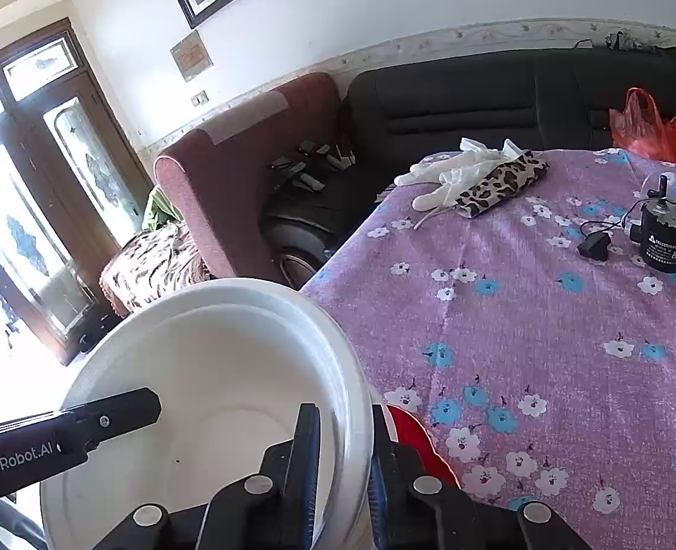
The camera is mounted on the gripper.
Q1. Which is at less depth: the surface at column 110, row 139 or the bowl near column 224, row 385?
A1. The nearer one is the bowl near column 224, row 385.

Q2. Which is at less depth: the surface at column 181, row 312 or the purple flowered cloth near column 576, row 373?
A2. The nearer one is the surface at column 181, row 312.

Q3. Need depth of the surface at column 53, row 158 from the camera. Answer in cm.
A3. Somewhere near 211.0 centimeters.

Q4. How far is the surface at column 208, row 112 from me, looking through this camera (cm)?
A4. It's 223.3 centimeters away.

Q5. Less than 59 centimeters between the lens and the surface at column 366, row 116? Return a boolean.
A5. False

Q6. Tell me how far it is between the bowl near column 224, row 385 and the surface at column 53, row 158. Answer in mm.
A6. ~3106 millimeters

